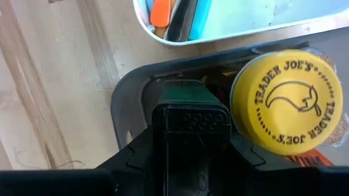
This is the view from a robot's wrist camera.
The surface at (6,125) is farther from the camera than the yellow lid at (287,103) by 8.7 cm.
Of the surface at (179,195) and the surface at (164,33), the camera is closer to the surface at (179,195).
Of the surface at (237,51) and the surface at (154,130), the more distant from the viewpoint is the surface at (237,51).
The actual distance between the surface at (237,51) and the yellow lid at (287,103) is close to 10.3 cm.
